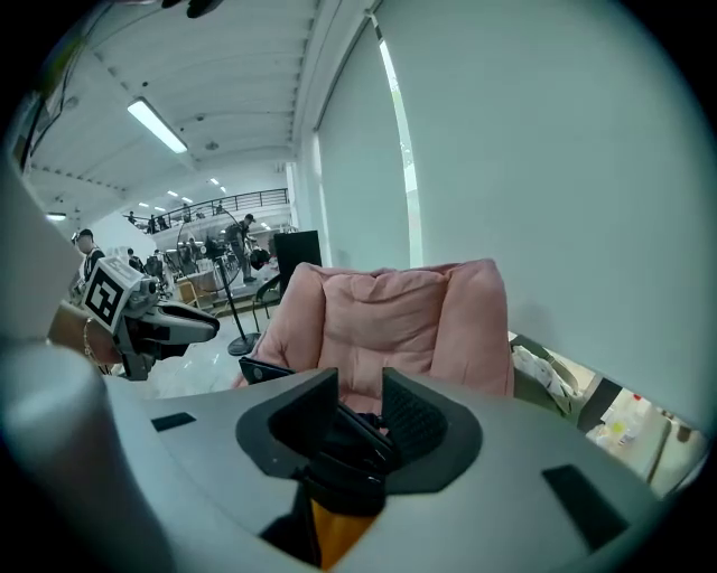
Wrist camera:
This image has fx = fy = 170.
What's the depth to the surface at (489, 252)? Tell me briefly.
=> The surface at (489, 252) sits about 47.3 cm away.
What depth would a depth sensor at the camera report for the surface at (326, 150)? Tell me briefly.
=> Somewhere near 171.4 cm.
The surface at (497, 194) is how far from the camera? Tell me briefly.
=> About 39.1 cm.
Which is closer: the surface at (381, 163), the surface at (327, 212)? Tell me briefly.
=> Going with the surface at (381, 163).
